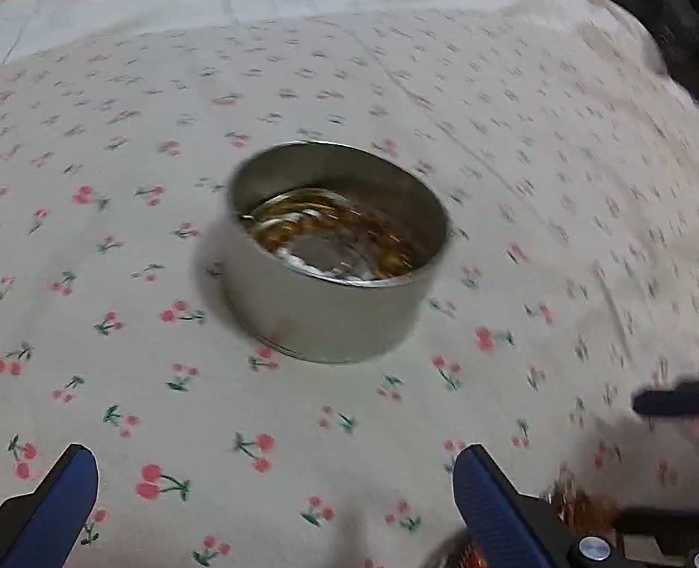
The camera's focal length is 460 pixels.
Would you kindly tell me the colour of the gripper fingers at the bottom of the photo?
Dark blue and black
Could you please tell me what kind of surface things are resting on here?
A patterned fabric cloth
Say which is more distant from the camera: the spot at pixel 96,374 or the spot at pixel 592,363.
The farther one is the spot at pixel 592,363.
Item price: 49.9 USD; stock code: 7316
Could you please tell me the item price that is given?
49.9 USD
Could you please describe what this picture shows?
A round, open metal tin sits on a pale cloth with a small cherry print, with dark gripper fingers visible at the lower edge of the view.
Which one is deeper in the image, the spot at pixel 642,270 or the round metal tin at 336,255?
Probably the spot at pixel 642,270.
